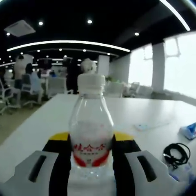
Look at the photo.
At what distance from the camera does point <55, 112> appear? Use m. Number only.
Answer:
0.37
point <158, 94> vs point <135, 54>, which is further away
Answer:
point <135, 54>
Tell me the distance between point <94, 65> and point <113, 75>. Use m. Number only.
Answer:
4.07
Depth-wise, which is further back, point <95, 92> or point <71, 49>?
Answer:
point <71, 49>
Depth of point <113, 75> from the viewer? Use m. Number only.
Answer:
6.25
